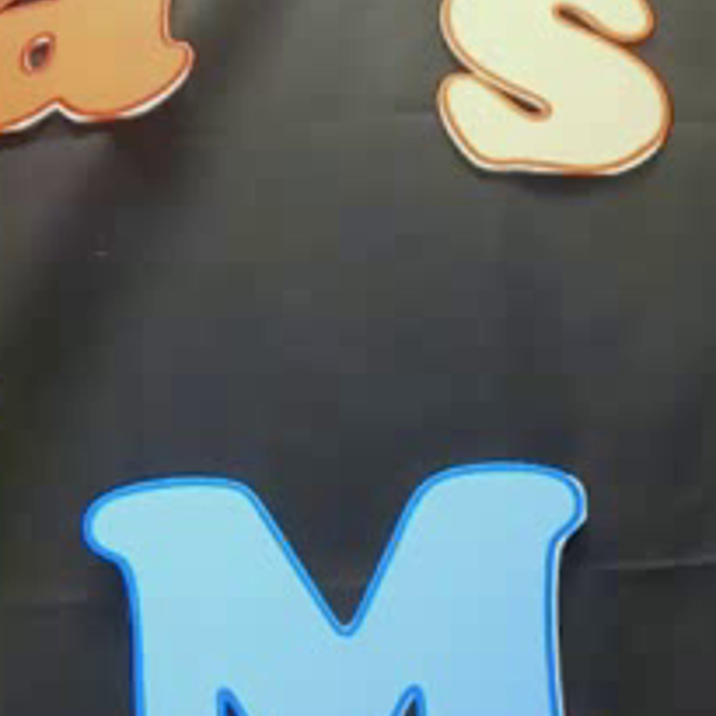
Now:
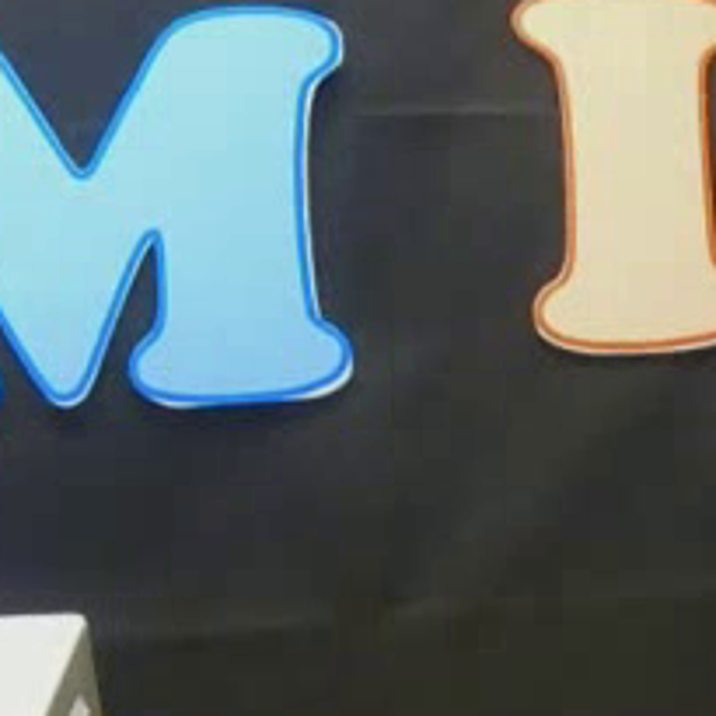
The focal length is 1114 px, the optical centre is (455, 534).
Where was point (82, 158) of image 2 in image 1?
[344, 614]
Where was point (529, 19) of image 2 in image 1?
out of view
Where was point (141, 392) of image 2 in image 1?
out of view
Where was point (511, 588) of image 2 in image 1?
out of view
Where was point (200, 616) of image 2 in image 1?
out of view
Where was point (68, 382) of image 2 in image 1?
out of view
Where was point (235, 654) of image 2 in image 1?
out of view
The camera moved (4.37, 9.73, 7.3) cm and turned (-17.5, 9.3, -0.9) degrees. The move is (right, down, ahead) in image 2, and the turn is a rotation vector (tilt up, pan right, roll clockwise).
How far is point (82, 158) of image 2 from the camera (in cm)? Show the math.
In image 1: (344, 614)
Lens distortion: too large to triangulate
Depth by eye ≈ 65.2 cm
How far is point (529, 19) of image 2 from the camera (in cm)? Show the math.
In image 1: out of view, so can't triangulate
Depth by eye ≈ 67.6 cm
